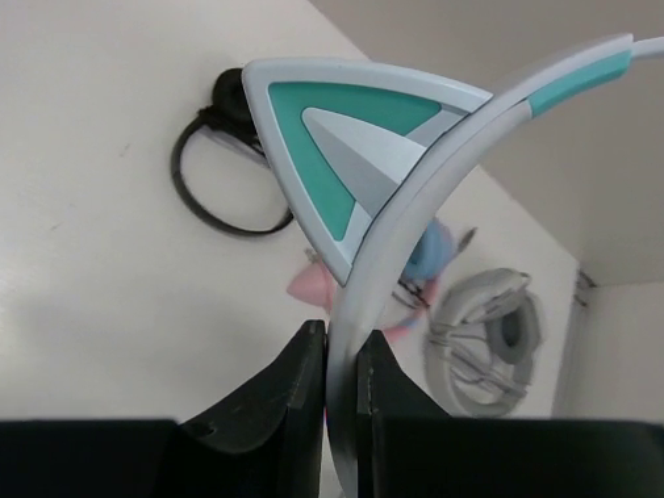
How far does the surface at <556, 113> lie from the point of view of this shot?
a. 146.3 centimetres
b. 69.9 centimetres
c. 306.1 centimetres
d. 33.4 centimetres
b
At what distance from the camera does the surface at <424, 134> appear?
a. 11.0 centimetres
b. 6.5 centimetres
a
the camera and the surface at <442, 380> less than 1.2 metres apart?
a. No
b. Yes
b
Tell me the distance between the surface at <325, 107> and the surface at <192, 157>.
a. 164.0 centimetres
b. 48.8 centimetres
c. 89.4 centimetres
b
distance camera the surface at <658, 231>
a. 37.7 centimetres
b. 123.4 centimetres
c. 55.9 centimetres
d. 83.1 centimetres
d
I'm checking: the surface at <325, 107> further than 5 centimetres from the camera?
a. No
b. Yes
b
